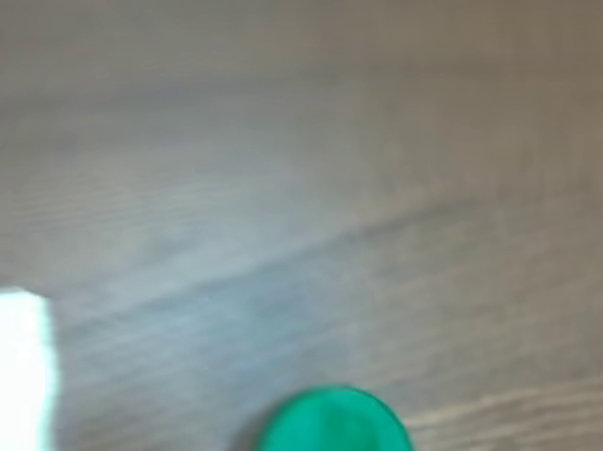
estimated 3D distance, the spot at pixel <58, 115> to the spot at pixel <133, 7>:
8.0cm.
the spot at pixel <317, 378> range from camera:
35.0cm.
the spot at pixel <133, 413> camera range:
32.7cm.
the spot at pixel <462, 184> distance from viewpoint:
40.5cm.
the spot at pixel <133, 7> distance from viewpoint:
39.7cm.
